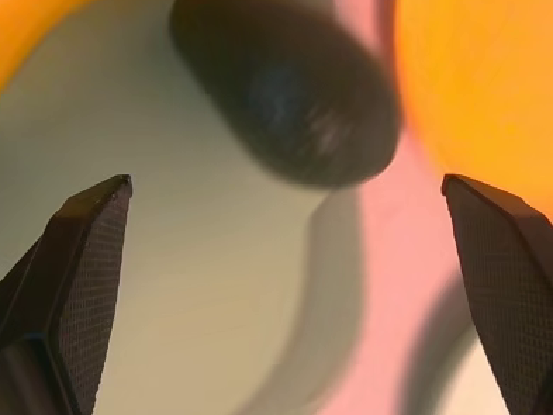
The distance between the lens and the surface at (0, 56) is 17.7 centimeters.
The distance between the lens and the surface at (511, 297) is 10.2 centimeters.
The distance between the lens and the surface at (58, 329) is 8.1 centimeters.
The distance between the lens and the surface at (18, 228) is 19.5 centimeters.
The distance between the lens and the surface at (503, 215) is 10.5 centimeters.
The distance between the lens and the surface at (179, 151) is 21.4 centimeters.
